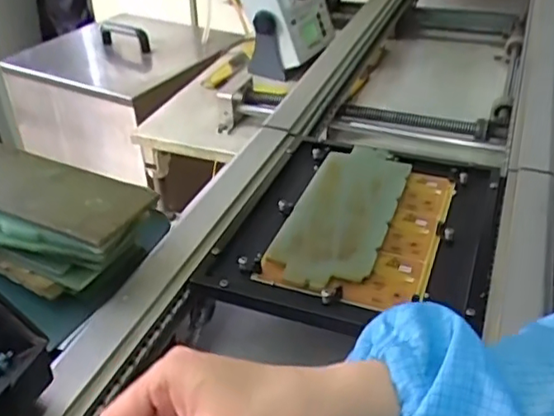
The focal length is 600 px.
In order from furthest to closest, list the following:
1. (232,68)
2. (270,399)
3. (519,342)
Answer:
1. (232,68)
2. (519,342)
3. (270,399)

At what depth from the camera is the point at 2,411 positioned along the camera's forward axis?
35.7 cm

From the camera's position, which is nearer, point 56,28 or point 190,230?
point 190,230

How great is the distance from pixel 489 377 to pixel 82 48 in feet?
4.446

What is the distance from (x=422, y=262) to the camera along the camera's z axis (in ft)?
1.723

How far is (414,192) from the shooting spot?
620 mm

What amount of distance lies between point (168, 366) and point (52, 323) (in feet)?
0.725

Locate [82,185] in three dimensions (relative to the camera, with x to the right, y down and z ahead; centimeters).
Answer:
(-16.4, -1.9, 50.4)

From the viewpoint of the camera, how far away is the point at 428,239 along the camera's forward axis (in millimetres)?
554

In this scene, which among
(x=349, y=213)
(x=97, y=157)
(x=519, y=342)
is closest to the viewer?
(x=519, y=342)

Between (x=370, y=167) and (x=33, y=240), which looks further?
(x=370, y=167)

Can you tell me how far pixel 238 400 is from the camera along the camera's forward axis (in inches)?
11.28

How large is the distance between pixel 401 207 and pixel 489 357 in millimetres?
294

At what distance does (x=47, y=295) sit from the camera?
47.6 centimetres

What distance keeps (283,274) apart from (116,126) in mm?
870

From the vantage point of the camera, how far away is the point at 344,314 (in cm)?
47.5

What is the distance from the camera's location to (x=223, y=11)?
1.403 m

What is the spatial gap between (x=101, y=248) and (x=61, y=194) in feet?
0.245

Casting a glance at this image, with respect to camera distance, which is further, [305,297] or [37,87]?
[37,87]

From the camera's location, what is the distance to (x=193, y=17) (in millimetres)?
1727

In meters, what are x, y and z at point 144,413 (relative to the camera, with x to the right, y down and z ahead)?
(-0.067, 0.104, 0.301)

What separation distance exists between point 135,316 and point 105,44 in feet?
3.475

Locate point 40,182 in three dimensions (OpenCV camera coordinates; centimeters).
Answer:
(-20.2, -2.2, 51.0)
